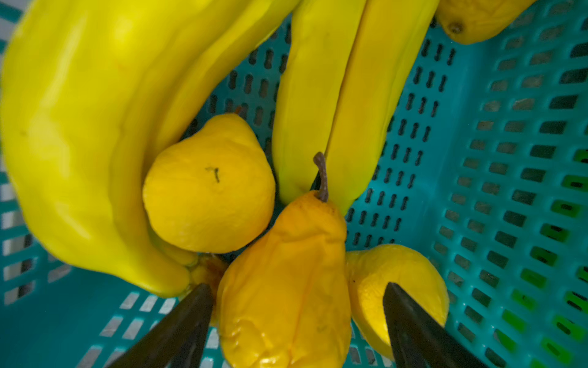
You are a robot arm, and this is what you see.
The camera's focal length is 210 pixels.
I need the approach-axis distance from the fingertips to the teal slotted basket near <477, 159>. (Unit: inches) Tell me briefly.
Still 2.1in.
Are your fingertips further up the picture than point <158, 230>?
No.
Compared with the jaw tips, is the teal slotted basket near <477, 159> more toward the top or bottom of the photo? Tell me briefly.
The teal slotted basket near <477, 159> is nearer the top of the photo than the jaw tips.
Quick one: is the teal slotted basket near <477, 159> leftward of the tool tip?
no
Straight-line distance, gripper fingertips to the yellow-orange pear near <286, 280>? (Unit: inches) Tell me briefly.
0.6in.
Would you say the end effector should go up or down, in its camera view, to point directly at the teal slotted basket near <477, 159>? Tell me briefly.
Head up to aim at the teal slotted basket near <477, 159>.
